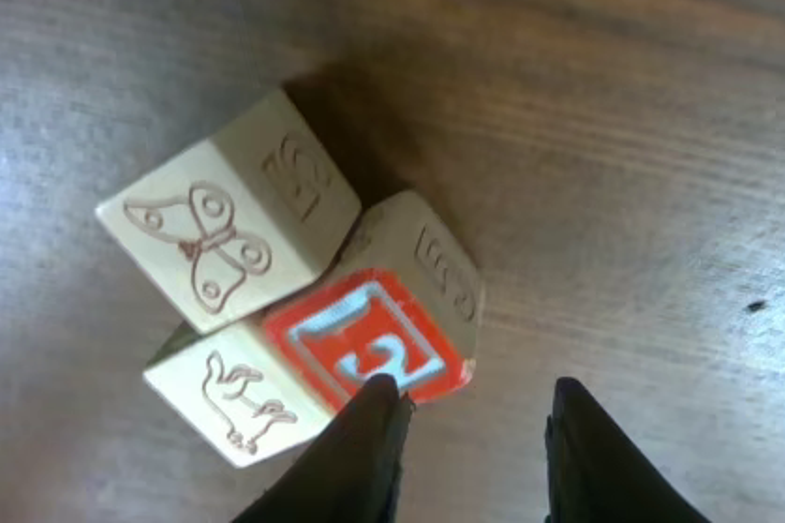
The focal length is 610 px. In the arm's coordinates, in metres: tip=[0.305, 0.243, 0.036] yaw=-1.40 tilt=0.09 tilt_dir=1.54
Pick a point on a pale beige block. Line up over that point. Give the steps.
Pale beige block: pixel (403, 242)
Spot straight below the gripper: (482, 308)
Gap right in the image ≈ -0.015 m
Gap up in the image ≈ 0.014 m
Image right, in the arm's axes = (cos(yaw), sin(yaw)) = (cos(-1.40), sin(-1.40)) = (0.170, -0.985)
Image up, in the arm's axes = (-sin(yaw), cos(yaw)) = (0.985, 0.170)
Move = gap right × image right + gap up × image up = -0.015 × (0.170, -0.985) + 0.014 × (0.985, 0.170) = (0.011, 0.017) m
New position = tip + move = (0.305, 0.243) + (0.011, 0.017) = (0.316, 0.260) m
Distance to move = √(0.011² + 0.017²) = 0.02025 m
Lined up before the move (within 0.02 m)? 0.02025 ≥ 0.02, so no
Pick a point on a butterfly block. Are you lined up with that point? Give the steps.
Butterfly block: pixel (233, 222)
Spot straight below the gripper: (482, 308)
Gap right in the image ≈ -0.041 m
Gap up in the image ≈ 0.022 m
Image right, in the arm's axes = (cos(yaw), sin(yaw)) = (cos(-1.40), sin(-1.40)) = (0.170, -0.985)
Image up, in the arm's axes = (-sin(yaw), cos(yaw)) = (0.985, 0.170)
Move = gap right × image right + gap up × image up = -0.041 × (0.170, -0.985) + 0.022 × (0.985, 0.170) = (0.015, 0.044) m
New position = tip + move = (0.305, 0.243) + (0.015, 0.044) = (0.320, 0.287) m
Distance to move = √(0.015² + 0.044²) = 0.046 m
Lined up (within 0.02 m)? 0.046 ≥ 0.02, so no
